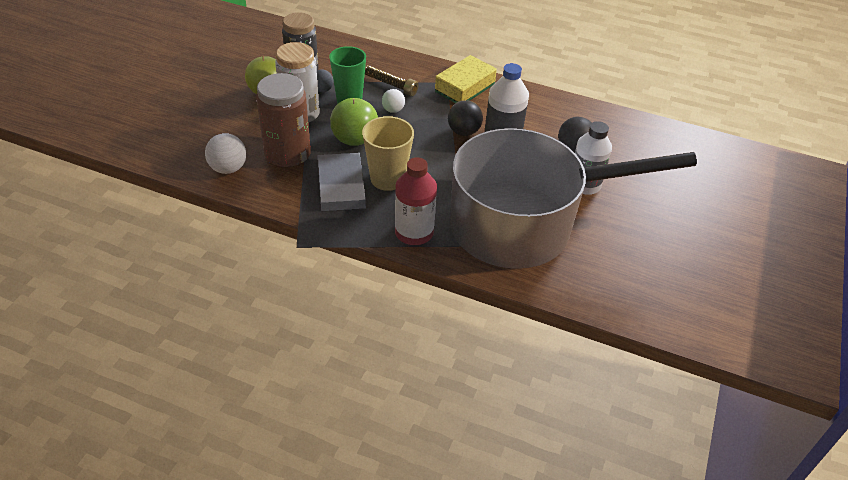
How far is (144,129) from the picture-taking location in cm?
136.6

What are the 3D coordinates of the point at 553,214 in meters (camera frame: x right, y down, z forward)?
(0.185, -0.036, 1.097)

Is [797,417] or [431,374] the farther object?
[431,374]

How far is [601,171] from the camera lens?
1.16 meters

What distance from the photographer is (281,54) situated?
1.31 meters

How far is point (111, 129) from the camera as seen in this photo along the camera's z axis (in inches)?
53.63

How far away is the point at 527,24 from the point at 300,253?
1473 millimetres

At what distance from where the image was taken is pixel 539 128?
141.5 centimetres

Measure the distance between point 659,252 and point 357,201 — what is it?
19.11 inches

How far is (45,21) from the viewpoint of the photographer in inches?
62.86

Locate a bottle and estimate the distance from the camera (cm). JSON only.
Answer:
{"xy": [594, 152], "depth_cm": 123.3}

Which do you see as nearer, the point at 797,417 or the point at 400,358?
the point at 797,417

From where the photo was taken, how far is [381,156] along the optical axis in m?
1.22

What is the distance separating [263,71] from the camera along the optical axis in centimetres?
139.7

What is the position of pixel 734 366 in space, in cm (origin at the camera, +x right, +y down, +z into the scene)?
(43.0, 17.5, 106.2)

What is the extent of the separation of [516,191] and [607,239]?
0.17m

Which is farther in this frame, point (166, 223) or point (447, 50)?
point (447, 50)

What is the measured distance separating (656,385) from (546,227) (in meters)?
0.95

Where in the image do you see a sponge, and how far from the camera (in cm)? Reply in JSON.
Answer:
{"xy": [465, 79], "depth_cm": 144.9}
